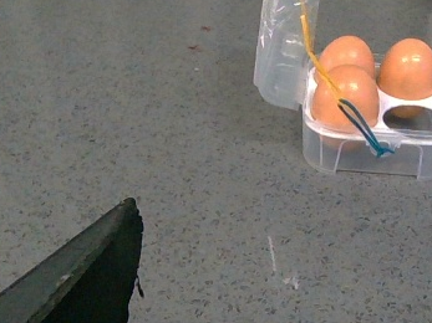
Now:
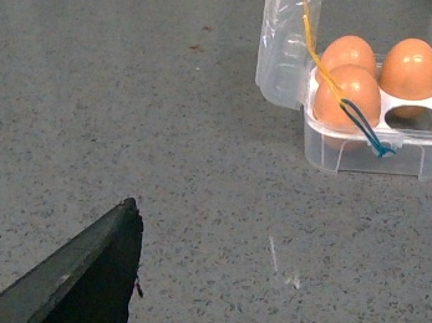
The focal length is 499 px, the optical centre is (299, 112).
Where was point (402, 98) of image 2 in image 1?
[401, 98]
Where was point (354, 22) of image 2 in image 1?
[352, 22]
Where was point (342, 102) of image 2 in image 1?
[341, 102]
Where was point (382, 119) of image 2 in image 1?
[381, 119]
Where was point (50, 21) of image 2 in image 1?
[49, 22]
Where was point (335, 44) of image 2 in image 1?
[333, 44]
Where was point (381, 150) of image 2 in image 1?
[379, 151]
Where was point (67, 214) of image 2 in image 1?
[66, 214]
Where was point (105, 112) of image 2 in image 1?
[103, 112]
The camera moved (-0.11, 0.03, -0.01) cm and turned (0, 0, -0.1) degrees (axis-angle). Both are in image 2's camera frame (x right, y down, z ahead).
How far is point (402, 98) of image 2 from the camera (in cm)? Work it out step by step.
Match in image 1: (401, 98)
Lens distortion: small
Corrected for the turn = (401, 98) rotated by (0, 0, 0.1) degrees = (401, 98)
Parallax in x = 401 - 402 = -1 px, too small to triangulate
Depth ≈ 32.7 cm
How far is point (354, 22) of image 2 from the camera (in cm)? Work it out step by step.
Match in image 1: (352, 22)
Lens distortion: small
Corrected for the turn = (352, 22) rotated by (0, 0, 0.1) degrees = (352, 22)
Parallax in x = 352 - 354 = -2 px, too small to triangulate
Depth ≈ 52.7 cm
